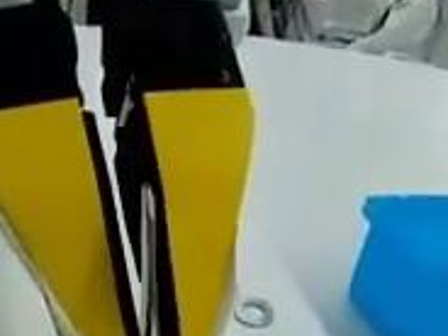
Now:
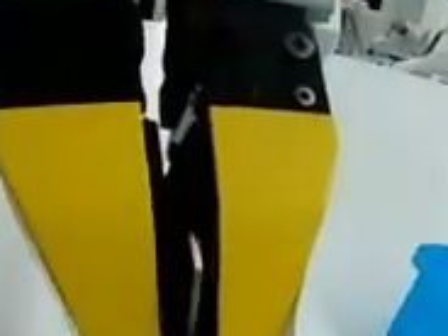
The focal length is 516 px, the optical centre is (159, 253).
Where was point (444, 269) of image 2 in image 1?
[397, 218]
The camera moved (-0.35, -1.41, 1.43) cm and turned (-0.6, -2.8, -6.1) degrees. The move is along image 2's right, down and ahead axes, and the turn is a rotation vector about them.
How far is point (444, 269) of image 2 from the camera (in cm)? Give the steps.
Same point in image 1: (397, 218)
Lens distortion: too large to triangulate
Depth by eye ~ 21.5 cm
